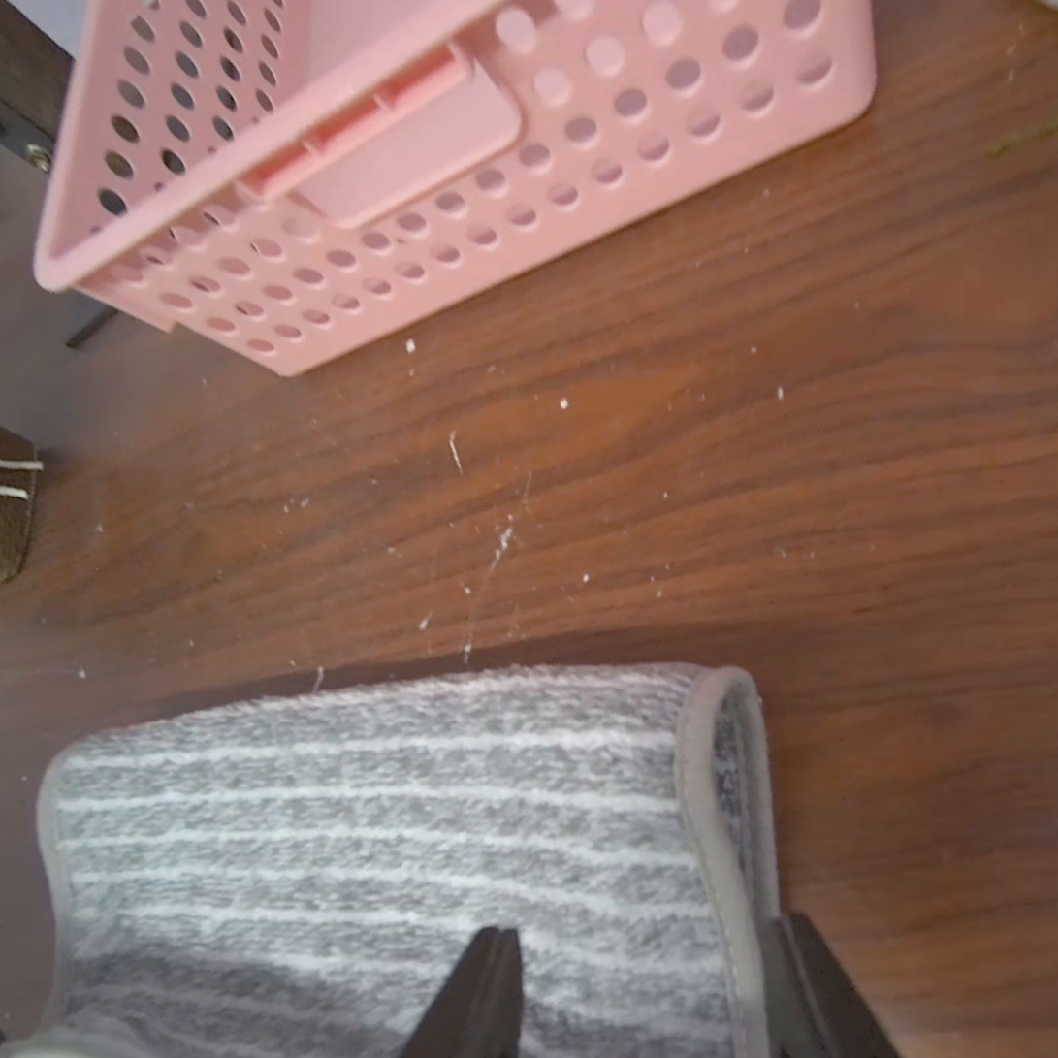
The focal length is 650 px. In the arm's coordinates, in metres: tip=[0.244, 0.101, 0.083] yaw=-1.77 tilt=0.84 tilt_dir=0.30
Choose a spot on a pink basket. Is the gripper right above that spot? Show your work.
Pink basket: pixel (323, 163)
Going straight down, the gripper lands at: (712, 902)
Error right in the image: about -0.083 m
Error up in the image: about 0.167 m
Image right, in the arm's axes = (cos(yaw), sin(yaw)) = (cos(-1.77), sin(-1.77)) = (-0.198, -0.980)
Image up, in the arm's axes = (-sin(yaw), cos(yaw)) = (0.980, -0.198)
Move = error right * image right + error up * image up = -0.083 * (-0.198, -0.980) + 0.167 * (0.980, -0.198) = (0.180, 0.048) m
Goal = tip + move = (0.244, 0.101) + (0.180, 0.048) = (0.424, 0.149) m
Length of the move = sqrt(0.180^2 + 0.048^2) = 0.186 m
Lined up (within 0.02 m)? 0.186 >= 0.02, so no
